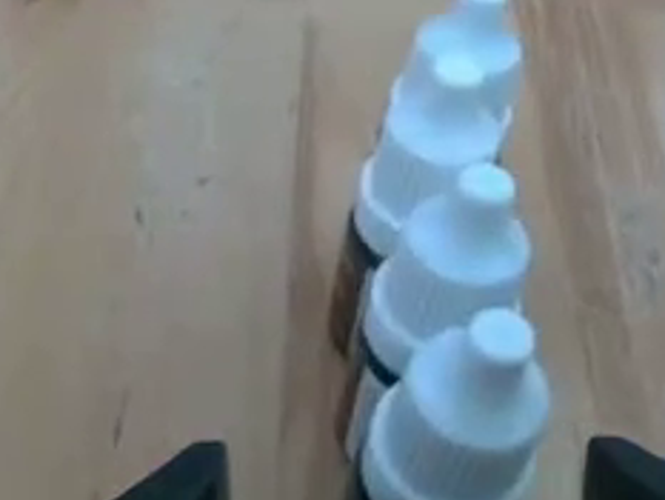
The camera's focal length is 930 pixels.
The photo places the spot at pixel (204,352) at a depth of 5.4 inches.
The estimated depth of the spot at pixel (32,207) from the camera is 6.0 inches.
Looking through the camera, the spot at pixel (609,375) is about 5.7 inches away.
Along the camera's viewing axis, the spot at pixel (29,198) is 6.0 inches out.
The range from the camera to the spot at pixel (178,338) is 5.4 inches.
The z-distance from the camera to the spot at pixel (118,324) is 5.4 inches.
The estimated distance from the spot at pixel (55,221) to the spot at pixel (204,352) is 1.4 inches.
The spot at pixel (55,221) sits 5.9 inches from the camera.
